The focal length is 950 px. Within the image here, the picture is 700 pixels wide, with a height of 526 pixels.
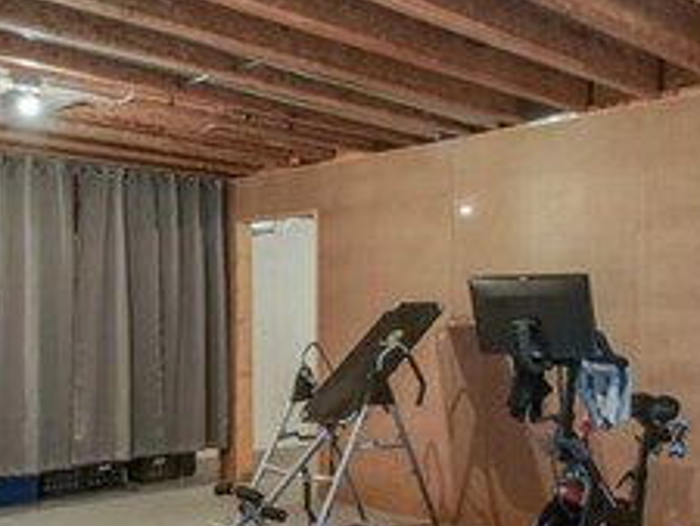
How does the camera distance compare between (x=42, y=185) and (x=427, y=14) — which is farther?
(x=42, y=185)

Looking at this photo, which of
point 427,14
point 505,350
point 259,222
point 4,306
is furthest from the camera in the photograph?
point 259,222

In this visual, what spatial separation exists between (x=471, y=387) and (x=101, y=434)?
2.92 m

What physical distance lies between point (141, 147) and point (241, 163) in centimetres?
101

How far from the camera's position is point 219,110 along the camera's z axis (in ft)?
18.0

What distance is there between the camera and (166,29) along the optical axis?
386 centimetres

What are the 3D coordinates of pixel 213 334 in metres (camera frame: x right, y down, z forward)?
(-1.15, 0.61, 7.92)

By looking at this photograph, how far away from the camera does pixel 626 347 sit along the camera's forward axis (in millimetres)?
5240

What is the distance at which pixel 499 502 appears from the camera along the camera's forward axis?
19.3 feet

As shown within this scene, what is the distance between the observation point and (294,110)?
573 centimetres

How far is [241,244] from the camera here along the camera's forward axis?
26.2ft

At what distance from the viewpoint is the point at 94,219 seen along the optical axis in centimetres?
724

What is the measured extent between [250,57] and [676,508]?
3222 mm

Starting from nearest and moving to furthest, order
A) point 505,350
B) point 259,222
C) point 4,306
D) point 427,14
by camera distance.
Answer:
1. point 427,14
2. point 505,350
3. point 4,306
4. point 259,222

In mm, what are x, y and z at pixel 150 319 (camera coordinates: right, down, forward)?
(-1581, 453, 7469)

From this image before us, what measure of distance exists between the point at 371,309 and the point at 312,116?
5.04 ft

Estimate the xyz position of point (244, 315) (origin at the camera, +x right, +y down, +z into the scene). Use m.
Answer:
(-0.89, 0.45, 7.91)

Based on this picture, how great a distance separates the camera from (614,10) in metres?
3.88

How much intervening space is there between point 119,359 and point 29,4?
3.81m

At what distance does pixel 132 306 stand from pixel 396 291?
222cm

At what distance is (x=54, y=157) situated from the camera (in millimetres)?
6946

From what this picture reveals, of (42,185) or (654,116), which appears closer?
(654,116)

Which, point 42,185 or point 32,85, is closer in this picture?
point 32,85
